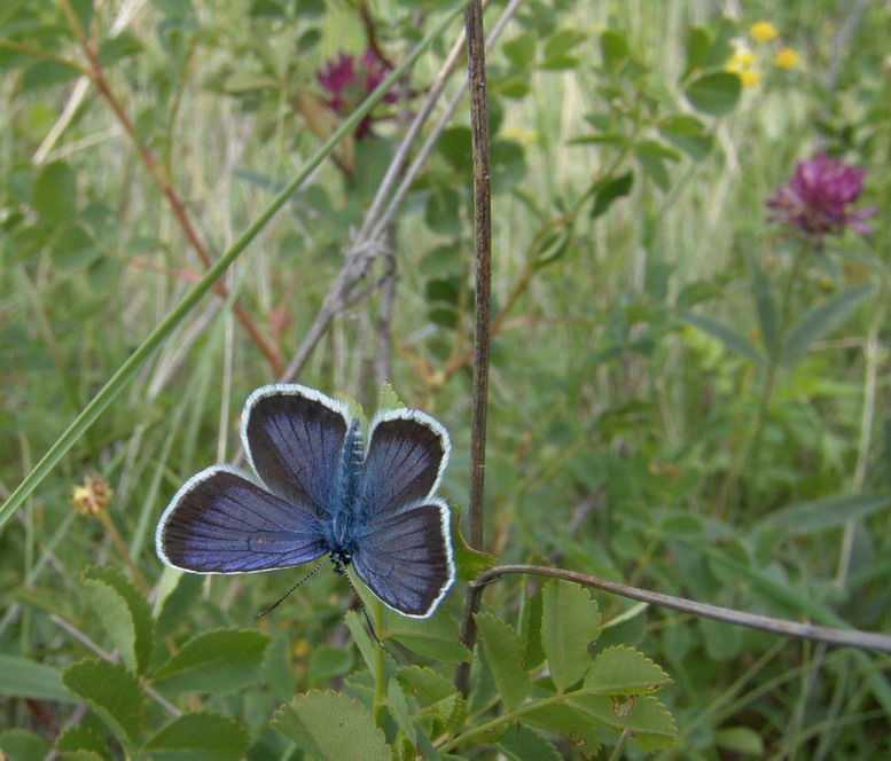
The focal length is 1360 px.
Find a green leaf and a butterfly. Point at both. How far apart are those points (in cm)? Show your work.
Green leaf: pixel (213, 663), depth ≈ 15.1 cm
Butterfly: pixel (322, 499), depth ≈ 14.6 cm
Gap across the image ≈ 2.2 cm
Depth gap = 15.1 − 14.6 = 0.5 cm
Total distance = √(gap across the image² + depth gap²) = √(2.2² + 0.5²) = 2.3 cm
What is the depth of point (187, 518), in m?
0.133
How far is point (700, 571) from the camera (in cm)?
22.5
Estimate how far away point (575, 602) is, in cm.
12.6
